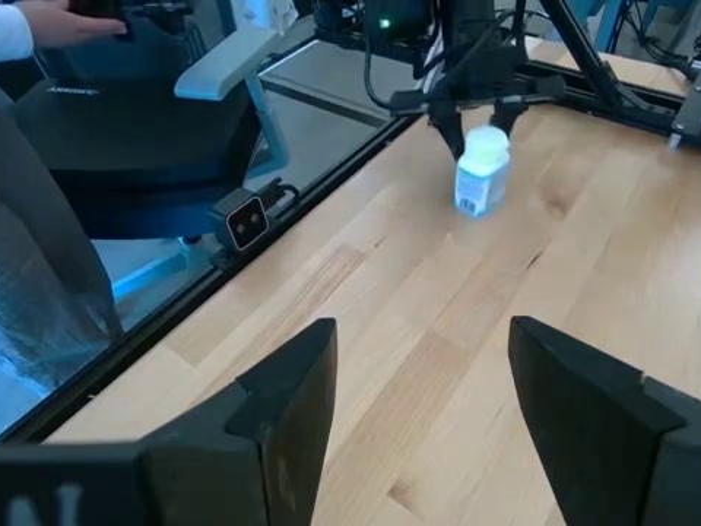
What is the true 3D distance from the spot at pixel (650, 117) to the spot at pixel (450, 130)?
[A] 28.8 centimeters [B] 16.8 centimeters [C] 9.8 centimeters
[A]
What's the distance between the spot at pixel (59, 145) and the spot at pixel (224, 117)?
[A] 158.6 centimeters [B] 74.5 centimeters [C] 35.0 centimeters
[C]
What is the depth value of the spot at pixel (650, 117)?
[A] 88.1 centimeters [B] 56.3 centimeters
[B]
